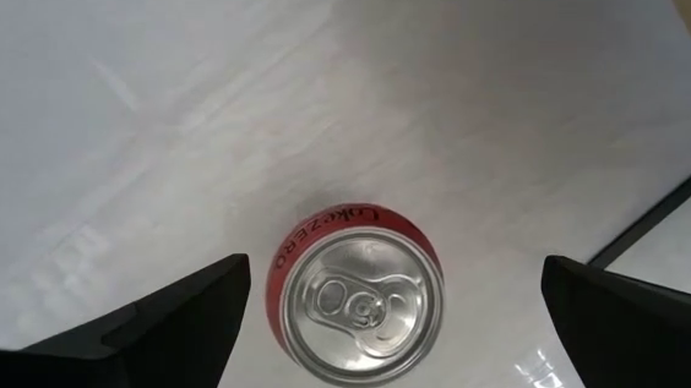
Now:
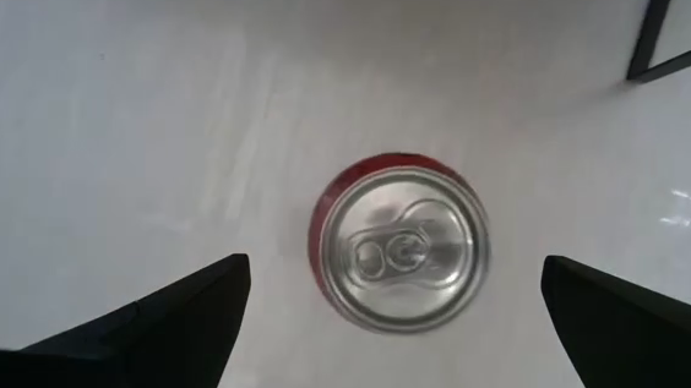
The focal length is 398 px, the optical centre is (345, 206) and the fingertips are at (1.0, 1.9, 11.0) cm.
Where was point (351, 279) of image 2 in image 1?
[305, 306]
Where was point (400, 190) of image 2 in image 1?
[392, 256]
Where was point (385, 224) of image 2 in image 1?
[362, 278]
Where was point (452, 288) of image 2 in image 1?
[380, 361]
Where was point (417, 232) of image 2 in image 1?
[384, 299]
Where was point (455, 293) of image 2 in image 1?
[380, 366]
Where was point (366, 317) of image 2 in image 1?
[299, 349]
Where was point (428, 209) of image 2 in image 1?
[404, 287]
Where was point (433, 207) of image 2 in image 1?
[409, 288]
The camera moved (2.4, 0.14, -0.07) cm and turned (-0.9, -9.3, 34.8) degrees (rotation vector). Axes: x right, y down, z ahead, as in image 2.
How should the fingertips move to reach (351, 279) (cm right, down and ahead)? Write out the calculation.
Match in image 1: (305, 306)
Lens distortion: small
With the camera's turn undone = (305, 306) rotated by (0.9, 9.3, -34.8) degrees = (429, 286)
Shift in x = 429 - 351 = 78 px
Pixels from centre = 429 - 345 = 84 px
Depth = (focal length * move right - pixels from centre * move ahead) / shift = (398 * 2.4 - 84 * (-0.07)) / 78 = (955.2 - (-5.88)) / 78 = 961.08 / 78 = 12.3 cm
Right of the camera = (x - centre x) * depth / focal length = (351 - 345) * 12.3 / 398 = 0.2 cm
Down from the camera = (y - centre y) * depth / focal length = (279 - 206) * 12.3 / 398 = 2.3 cm
From the fingertips = (right, down, depth) - fingertips = (0.2, 2.3, 12.3) - (1.0, 1.9, 11.0) = (-0.8, 0.4, 1.3) cm
Between the fingers? maybe
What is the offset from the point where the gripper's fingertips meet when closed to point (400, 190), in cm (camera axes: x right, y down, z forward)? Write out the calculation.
Match in image 1: (392, 256)
Lens distortion: small
With the camera's turn undone = (392, 256) rotated by (0.9, 9.3, -34.8) degrees = (475, 195)
Shift in x = 475 - 400 = 75 px
Pixels from centre = 475 - 345 = 130 px
Depth = (focal length * move right - pixels from centre * move ahead) / shift = (398 * 2.4 - 130 * (-0.07)) / 75 = (955.2 - (-9.1)) / 75 = 964.3 / 75 = 12.9 cm
Right of the camera = (x - centre x) * depth / focal length = (400 - 345) * 12.9 / 398 = 1.8 cm
Down from the camera = (y - centre y) * depth / focal length = (190 - 206) * 12.9 / 398 = -0.5 cm
From the fingertips = (right, down, depth) - fingertips = (1.8, -0.5, 12.9) - (1.0, 1.9, 11.0) = (0.8, -2.4, 1.9) cm
Between the fingers? no
